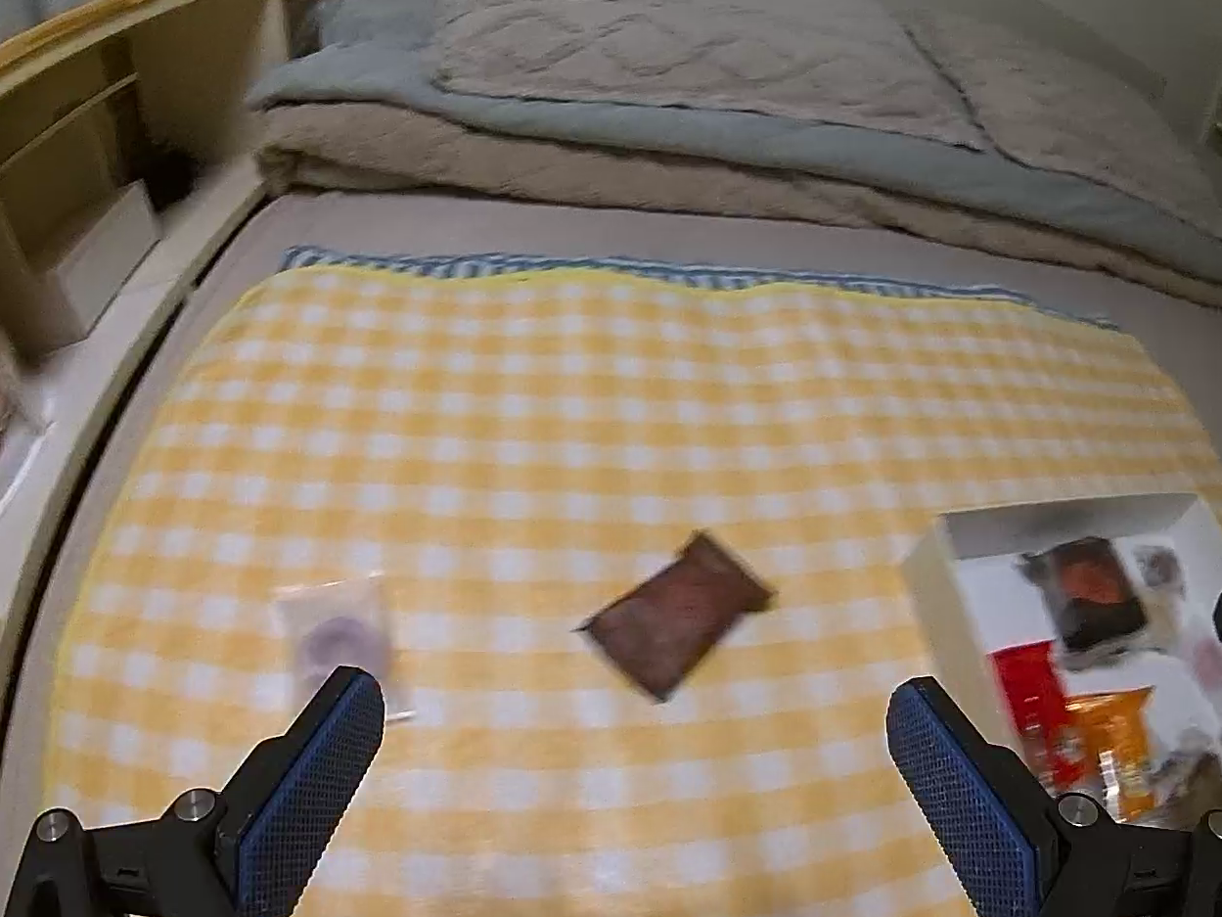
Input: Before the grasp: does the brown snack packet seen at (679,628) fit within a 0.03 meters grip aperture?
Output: No
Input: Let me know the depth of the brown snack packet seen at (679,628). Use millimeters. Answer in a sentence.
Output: The brown snack packet seen at (679,628) sits 280 millimeters from the camera.
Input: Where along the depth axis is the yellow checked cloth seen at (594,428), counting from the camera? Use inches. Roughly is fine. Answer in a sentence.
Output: Seen from the camera, the yellow checked cloth seen at (594,428) lies at a depth of 14 inches.
